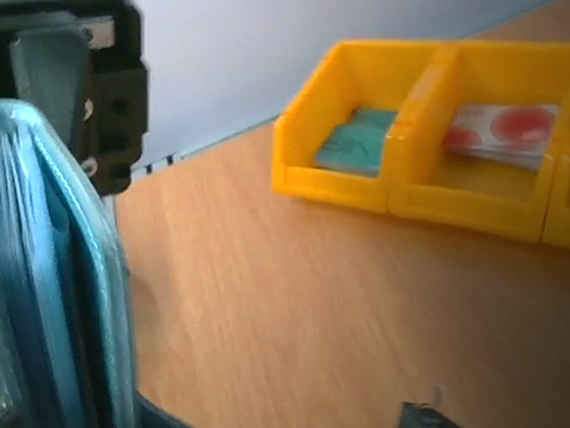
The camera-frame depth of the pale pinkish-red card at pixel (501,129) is 557 millimeters.
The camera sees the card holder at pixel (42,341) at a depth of 85 millimeters.
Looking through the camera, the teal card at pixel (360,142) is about 605 millimeters away.
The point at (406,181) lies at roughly 511 millimeters from the camera.
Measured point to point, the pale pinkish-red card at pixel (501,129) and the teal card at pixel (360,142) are 128 millimeters apart.
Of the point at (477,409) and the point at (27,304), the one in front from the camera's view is the point at (27,304).
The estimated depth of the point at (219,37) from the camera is 706 millimeters.
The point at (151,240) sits 616 millimeters from the camera.
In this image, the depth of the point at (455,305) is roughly 470 millimeters.
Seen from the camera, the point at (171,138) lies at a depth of 778 millimeters.
